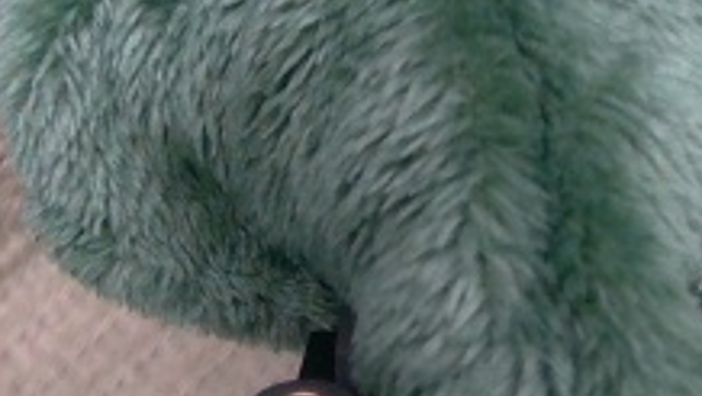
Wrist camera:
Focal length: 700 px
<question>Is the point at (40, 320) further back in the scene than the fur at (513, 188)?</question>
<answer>yep</answer>
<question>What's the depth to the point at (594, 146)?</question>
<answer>The point at (594, 146) has a depth from the camera of 2.8in.</answer>
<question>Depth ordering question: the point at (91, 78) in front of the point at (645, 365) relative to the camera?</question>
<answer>nope</answer>
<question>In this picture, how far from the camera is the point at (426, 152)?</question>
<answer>The point at (426, 152) appears at a camera distance of 2.9in.</answer>
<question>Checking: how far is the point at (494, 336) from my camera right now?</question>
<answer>The point at (494, 336) appears at a camera distance of 2.6in.</answer>
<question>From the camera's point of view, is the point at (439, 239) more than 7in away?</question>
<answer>nope</answer>
